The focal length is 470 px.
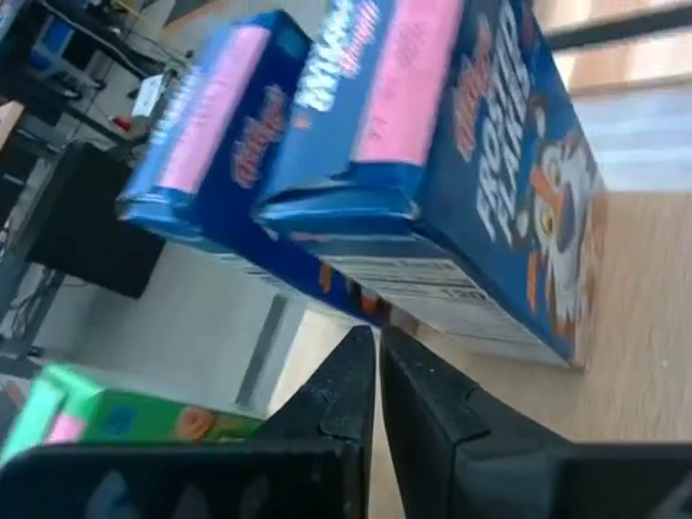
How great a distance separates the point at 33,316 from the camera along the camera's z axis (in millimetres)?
2612

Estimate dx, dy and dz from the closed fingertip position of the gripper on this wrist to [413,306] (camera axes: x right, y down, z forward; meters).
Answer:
(0.012, -0.007, 0.026)

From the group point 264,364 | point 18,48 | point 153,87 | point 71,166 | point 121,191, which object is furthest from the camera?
point 153,87

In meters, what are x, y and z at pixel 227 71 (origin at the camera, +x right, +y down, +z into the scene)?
(-0.034, -0.054, 0.134)

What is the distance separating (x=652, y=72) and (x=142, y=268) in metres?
2.467

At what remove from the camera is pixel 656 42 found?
0.624 ft

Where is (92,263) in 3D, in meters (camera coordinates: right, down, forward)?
(-1.202, 0.017, 2.176)

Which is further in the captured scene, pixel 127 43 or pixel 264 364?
pixel 127 43

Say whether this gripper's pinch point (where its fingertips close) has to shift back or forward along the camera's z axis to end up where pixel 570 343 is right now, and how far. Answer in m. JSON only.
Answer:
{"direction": "forward", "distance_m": 0.034}

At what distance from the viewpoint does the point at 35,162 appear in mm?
2473

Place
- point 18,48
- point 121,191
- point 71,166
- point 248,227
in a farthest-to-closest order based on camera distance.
point 18,48 → point 121,191 → point 71,166 → point 248,227

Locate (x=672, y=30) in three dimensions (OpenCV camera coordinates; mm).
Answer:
(109, -77, 158)

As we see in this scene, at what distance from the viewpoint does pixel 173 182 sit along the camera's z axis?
0.124 metres

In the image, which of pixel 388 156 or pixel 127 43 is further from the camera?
pixel 127 43

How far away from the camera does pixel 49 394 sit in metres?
0.125

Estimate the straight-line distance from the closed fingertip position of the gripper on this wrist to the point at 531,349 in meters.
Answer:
0.063

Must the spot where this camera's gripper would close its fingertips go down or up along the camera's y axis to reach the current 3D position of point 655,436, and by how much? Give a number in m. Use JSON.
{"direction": "down", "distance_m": 0.034}

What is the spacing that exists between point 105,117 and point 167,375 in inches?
88.04

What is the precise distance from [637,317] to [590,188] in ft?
0.153

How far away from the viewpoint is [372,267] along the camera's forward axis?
11.1 centimetres

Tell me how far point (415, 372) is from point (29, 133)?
2.831m

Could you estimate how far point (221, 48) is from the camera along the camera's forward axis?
14.0 centimetres

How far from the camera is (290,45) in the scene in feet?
0.459

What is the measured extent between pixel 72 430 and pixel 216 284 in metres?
1.971

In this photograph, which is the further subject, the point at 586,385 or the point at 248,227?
the point at 586,385

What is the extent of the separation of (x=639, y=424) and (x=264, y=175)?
139mm

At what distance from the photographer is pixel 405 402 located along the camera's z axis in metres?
0.080
